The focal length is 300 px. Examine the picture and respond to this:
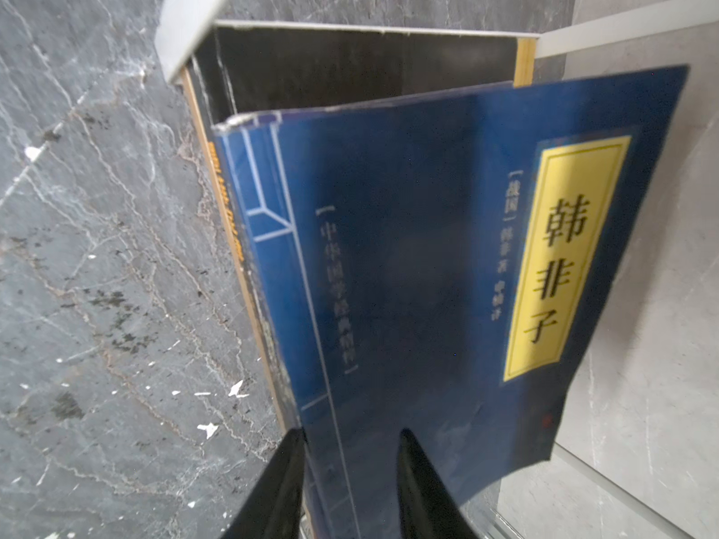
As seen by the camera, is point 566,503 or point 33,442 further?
point 566,503

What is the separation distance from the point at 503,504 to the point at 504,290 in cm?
61.3

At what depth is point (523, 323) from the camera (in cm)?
12.0

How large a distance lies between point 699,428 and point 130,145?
492 mm

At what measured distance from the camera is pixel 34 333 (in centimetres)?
11.1

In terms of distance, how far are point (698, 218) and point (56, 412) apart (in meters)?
0.44

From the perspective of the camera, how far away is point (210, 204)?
0.14 meters

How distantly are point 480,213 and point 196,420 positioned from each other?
168 mm

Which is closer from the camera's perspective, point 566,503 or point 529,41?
point 529,41

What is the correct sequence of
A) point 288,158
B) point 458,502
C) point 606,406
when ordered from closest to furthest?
1. point 288,158
2. point 458,502
3. point 606,406

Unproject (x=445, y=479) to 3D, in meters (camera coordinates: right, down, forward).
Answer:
(0.041, 0.095, 0.147)

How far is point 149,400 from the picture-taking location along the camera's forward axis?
142 millimetres

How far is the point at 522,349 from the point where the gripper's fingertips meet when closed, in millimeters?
81

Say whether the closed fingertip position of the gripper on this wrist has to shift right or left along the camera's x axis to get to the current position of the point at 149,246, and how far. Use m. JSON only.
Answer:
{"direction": "left", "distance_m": 0.085}

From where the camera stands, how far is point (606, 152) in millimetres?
97

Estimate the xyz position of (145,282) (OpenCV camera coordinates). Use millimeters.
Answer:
(-93, 5, 129)

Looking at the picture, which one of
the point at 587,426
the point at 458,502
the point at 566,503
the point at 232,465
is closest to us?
the point at 458,502

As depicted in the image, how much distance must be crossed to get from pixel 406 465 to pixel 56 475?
0.519 ft

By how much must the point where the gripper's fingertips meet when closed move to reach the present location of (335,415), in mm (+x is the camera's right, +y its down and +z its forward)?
(-4, -6, 4)

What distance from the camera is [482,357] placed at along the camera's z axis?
0.12m

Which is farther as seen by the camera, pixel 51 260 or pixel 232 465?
pixel 232 465

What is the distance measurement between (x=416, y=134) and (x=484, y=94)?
0.02 m

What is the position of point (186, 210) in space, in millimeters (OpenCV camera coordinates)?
(-76, -24, 131)

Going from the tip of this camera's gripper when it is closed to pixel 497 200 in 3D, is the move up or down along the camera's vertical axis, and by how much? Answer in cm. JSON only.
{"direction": "up", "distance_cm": 7.0}

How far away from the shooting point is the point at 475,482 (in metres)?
0.16

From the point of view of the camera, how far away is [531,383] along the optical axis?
0.462 ft

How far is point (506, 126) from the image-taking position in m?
0.08
